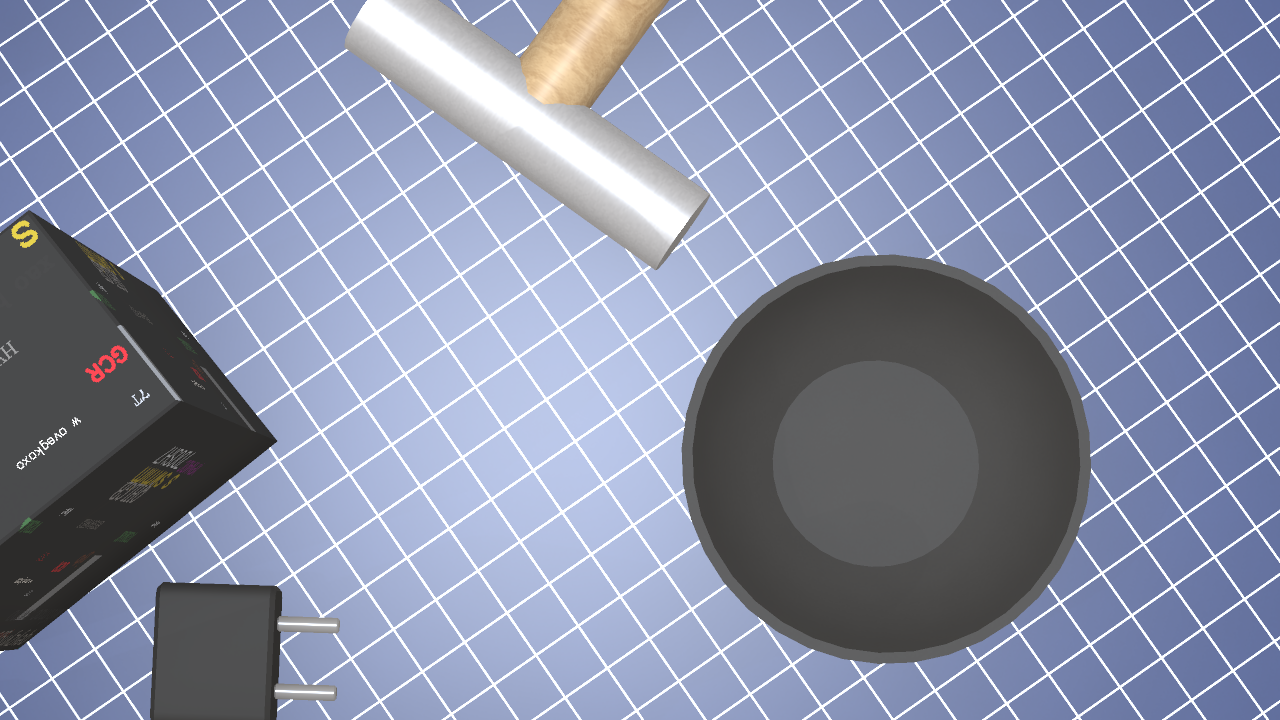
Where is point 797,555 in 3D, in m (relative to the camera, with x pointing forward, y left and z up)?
(0.754, -0.045, -0.056)

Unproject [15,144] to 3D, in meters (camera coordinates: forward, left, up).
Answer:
(0.772, 0.182, 0.063)

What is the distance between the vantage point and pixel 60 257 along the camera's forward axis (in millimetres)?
603

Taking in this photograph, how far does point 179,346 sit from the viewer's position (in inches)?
27.52

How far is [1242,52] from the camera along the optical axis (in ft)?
2.544

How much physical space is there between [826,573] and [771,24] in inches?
6.33

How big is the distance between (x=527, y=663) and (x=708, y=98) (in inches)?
6.76

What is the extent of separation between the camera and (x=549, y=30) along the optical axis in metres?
0.753

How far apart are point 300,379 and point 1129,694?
0.255m

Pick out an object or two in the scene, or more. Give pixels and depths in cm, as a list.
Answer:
- bowl (886,459): 76.1 cm

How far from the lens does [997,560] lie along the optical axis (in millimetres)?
746

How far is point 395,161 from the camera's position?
772 mm

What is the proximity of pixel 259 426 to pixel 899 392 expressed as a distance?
0.182 meters

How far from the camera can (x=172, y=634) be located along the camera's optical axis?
74.2 centimetres

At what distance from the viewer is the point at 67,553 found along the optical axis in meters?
0.673
